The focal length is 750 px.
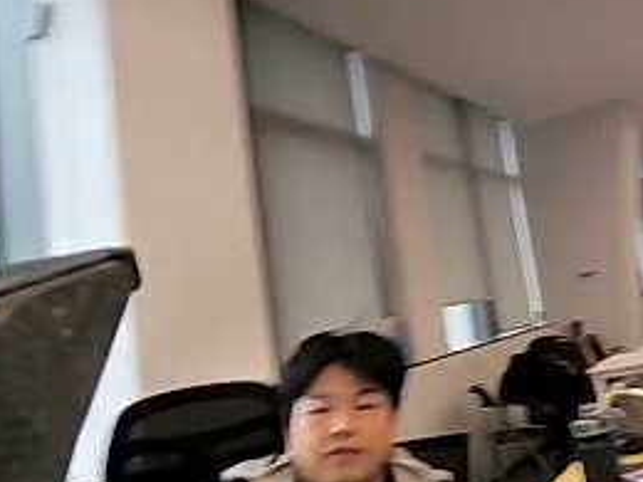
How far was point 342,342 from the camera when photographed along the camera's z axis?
1.213 meters

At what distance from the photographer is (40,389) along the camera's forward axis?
0.081 m

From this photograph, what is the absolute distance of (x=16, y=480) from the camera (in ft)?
0.254

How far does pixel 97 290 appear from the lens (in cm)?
8.9
